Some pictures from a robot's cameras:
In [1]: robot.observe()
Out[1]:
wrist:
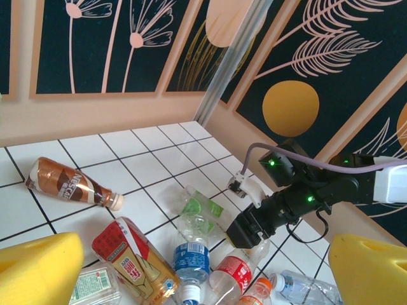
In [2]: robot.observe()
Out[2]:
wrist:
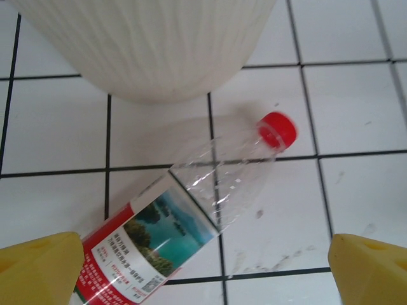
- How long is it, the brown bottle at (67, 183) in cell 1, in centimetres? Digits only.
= 16.2
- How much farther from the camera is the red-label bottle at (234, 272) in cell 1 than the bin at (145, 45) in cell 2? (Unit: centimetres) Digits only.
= 27.7
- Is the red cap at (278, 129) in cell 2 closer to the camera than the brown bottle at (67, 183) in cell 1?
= Yep.
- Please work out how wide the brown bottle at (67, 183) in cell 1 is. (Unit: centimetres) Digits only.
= 5.2
